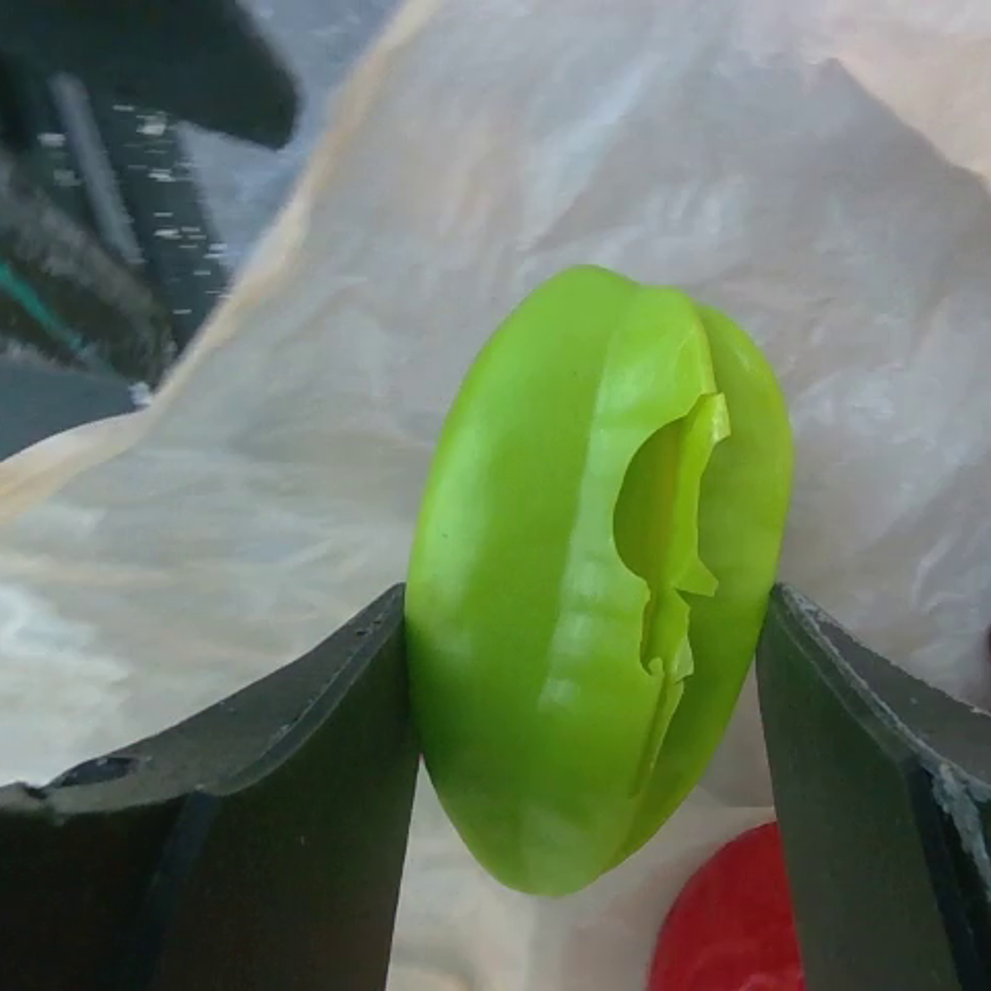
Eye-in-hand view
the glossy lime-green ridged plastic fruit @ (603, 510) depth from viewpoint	12.1 cm.
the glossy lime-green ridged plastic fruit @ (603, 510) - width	5.3 cm.
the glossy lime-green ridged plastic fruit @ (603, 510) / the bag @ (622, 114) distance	11.7 cm.
